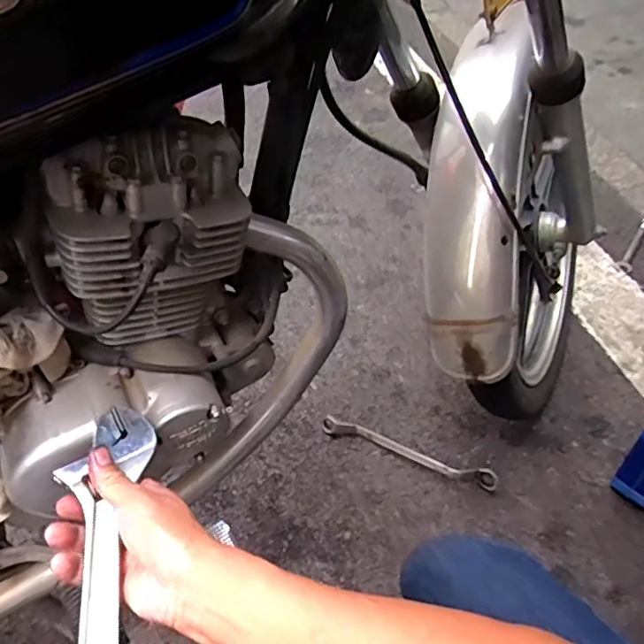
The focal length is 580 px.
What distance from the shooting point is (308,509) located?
3.026 ft

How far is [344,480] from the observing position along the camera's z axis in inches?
37.40

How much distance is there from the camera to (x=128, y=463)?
0.465m

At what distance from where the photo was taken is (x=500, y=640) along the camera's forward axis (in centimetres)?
35.2

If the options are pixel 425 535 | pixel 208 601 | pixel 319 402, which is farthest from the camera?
pixel 319 402

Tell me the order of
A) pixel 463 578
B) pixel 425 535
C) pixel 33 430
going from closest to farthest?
1. pixel 33 430
2. pixel 463 578
3. pixel 425 535

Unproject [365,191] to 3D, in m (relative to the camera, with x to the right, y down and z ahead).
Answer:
(0.109, -0.324, 1.448)

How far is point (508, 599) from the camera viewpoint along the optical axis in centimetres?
58.2

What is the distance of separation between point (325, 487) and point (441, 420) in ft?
0.761

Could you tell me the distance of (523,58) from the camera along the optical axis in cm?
62.1

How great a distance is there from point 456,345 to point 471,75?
33.3 centimetres

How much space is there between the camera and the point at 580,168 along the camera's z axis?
718 mm

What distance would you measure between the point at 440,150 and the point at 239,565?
505mm

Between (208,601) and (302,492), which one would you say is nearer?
(208,601)

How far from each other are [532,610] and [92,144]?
57.4 cm

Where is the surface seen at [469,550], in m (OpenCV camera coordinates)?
(0.165, 0.256, 0.654)

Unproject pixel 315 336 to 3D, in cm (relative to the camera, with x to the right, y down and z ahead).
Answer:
(-0.7, 1.5, 61.9)

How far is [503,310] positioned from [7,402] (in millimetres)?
505

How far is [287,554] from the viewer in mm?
879

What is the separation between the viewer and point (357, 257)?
1.277 m

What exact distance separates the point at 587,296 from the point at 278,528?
29.59 inches

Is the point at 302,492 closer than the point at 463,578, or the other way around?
the point at 463,578
